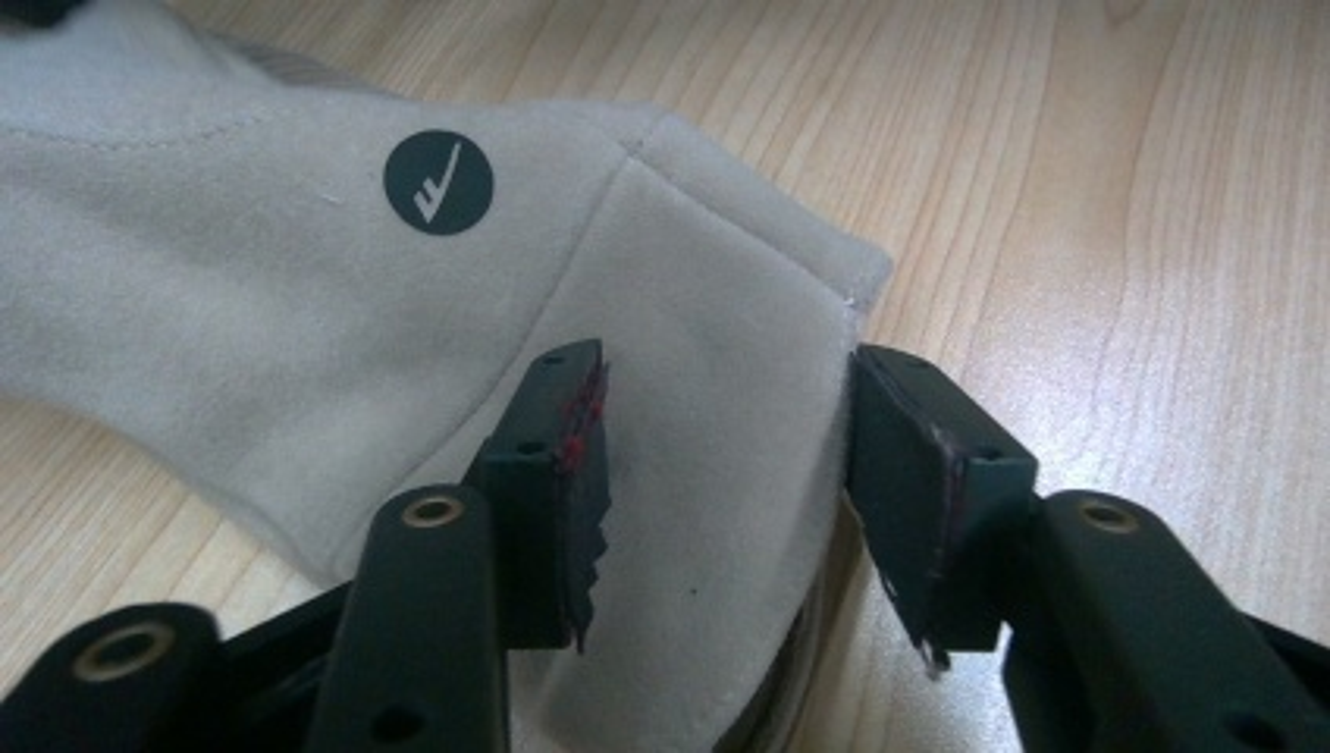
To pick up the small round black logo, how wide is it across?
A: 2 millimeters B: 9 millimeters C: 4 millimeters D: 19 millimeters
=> D
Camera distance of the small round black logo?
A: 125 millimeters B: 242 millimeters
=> A
